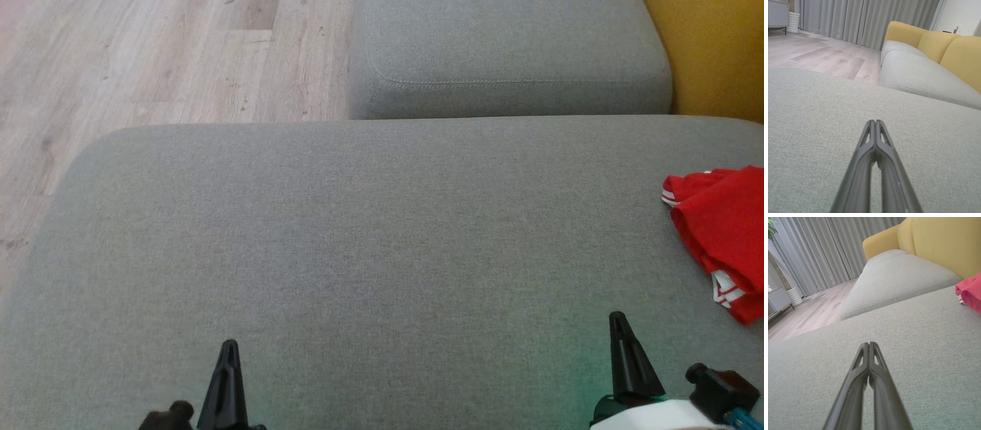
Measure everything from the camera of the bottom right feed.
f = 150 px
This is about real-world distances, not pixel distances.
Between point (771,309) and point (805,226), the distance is 1.94 metres.
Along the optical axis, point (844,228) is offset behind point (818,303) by 0.56 metres.
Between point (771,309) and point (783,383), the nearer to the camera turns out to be point (783,383).
